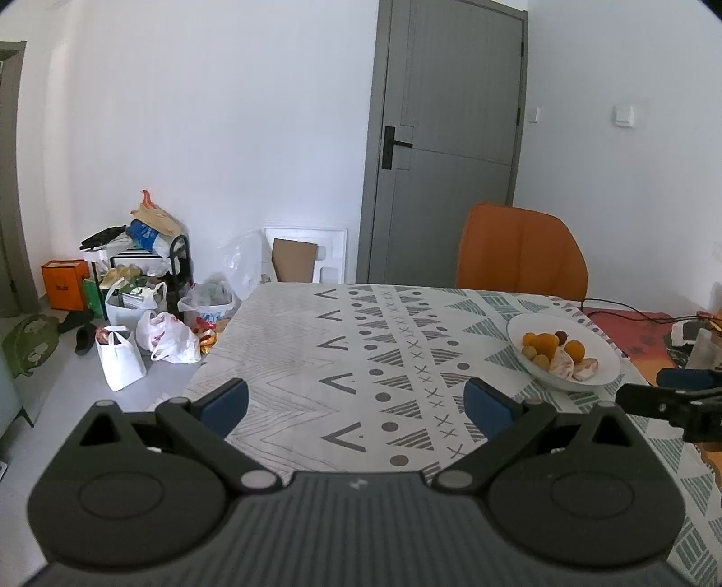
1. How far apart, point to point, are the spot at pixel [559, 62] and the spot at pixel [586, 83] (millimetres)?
That's roughly 278 mm.
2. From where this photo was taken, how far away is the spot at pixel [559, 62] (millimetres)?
The depth is 1157 mm.
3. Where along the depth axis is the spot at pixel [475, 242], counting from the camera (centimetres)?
I'd estimate 89.0 cm.
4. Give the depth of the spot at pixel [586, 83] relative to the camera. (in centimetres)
The spot at pixel [586, 83] sits about 101.1 cm away.
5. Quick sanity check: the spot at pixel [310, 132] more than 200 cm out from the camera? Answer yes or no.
No.
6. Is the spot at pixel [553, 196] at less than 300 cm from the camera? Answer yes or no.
Yes.
